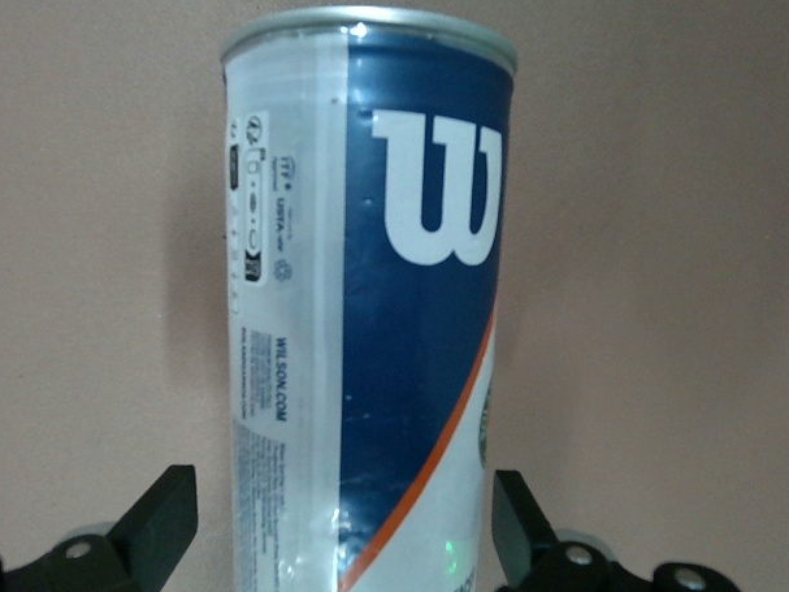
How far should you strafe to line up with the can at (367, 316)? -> Right 0.008 metres.
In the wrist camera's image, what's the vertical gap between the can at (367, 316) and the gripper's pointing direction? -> Up 0.065 metres.
